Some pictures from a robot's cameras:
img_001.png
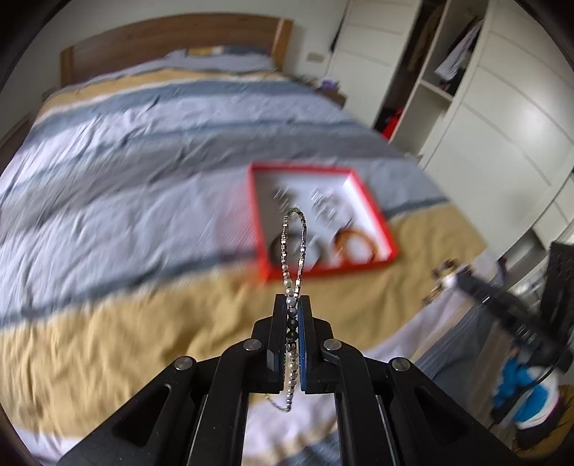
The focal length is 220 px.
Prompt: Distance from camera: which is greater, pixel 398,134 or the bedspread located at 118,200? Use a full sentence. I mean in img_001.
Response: When pixel 398,134 and the bedspread located at 118,200 are compared by camera distance, the farther is pixel 398,134.

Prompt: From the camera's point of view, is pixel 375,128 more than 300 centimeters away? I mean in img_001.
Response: No

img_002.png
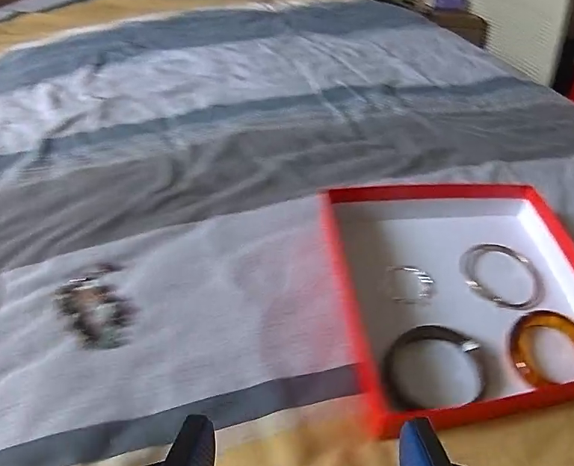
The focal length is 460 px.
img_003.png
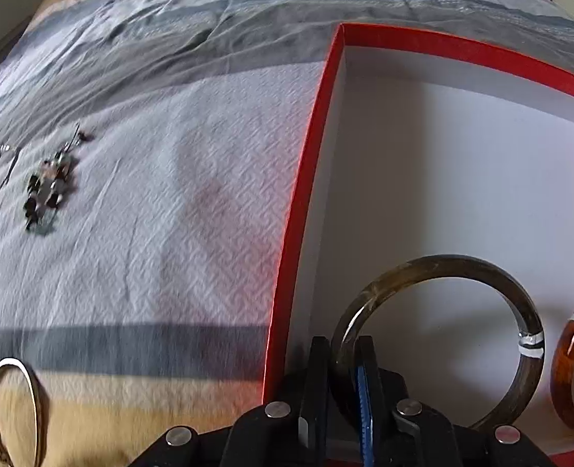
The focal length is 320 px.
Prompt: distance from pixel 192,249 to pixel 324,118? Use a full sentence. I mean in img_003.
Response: Between pixel 192,249 and pixel 324,118, the distance is 8.6 centimeters.

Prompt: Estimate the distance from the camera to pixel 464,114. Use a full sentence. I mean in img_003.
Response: The range from the camera to pixel 464,114 is 16.1 centimeters.

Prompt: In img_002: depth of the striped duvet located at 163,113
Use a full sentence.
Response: The depth of the striped duvet located at 163,113 is 61.6 centimeters.

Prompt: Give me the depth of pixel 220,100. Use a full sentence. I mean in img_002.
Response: Looking through the camera, pixel 220,100 is about 63.9 centimeters away.

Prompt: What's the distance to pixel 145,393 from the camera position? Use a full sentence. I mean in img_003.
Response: Measured from the camera, pixel 145,393 is 11.1 centimeters away.

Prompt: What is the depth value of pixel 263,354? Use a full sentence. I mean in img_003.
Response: In camera coordinates, pixel 263,354 has a depth of 11.6 centimeters.

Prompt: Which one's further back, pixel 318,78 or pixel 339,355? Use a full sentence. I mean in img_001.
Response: As for pixel 318,78 and pixel 339,355, the farther away is pixel 318,78.

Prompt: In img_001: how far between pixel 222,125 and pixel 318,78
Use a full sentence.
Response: The distance separating pixel 222,125 and pixel 318,78 is roughly 168.4 centimeters.

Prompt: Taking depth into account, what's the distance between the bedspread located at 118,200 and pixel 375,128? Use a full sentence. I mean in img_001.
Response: The Euclidean distance from the bedspread located at 118,200 to pixel 375,128 measures 174.1 centimeters.

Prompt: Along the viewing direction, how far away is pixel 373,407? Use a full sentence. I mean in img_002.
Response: The distance from the camera to pixel 373,407 comes out to 25.1 centimeters.

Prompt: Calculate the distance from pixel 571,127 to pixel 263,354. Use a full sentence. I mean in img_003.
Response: The Euclidean distance from pixel 571,127 to pixel 263,354 measures 24.1 centimeters.

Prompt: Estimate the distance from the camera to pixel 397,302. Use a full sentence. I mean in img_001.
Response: The picture puts pixel 397,302 at a depth of 29.8 centimeters.

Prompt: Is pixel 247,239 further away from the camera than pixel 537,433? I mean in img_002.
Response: Yes

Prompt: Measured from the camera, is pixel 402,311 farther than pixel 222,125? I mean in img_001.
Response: No

